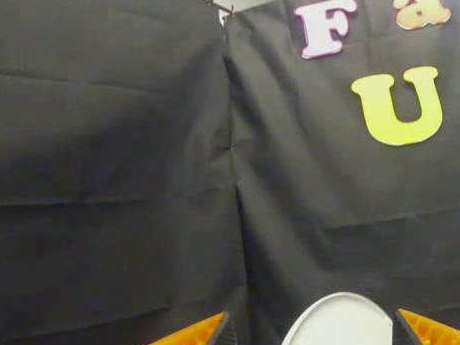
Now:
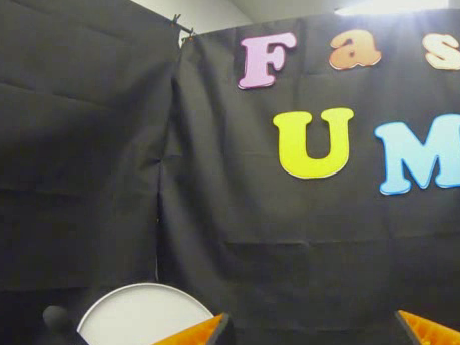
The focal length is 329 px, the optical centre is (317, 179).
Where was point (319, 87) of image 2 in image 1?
[393, 49]
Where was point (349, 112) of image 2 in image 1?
[433, 70]
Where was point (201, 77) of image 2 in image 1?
[258, 52]
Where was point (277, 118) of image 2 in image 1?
[355, 84]
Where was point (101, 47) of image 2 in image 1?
[138, 30]
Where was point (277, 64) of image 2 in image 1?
[341, 29]
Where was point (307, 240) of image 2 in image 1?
[419, 211]
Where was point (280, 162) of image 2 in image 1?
[368, 131]
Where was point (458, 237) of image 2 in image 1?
out of view
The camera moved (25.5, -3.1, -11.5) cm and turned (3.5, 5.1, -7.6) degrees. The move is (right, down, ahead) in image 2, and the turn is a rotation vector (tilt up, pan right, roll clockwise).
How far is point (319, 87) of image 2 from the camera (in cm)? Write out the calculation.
Match in image 1: (393, 49)
Lens distortion: too large to triangulate
Depth by eye ~ 136.5 cm
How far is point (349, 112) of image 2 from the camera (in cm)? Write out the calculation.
Match in image 1: (433, 70)
Lens distortion: too large to triangulate
Depth by eye ~ 130.1 cm
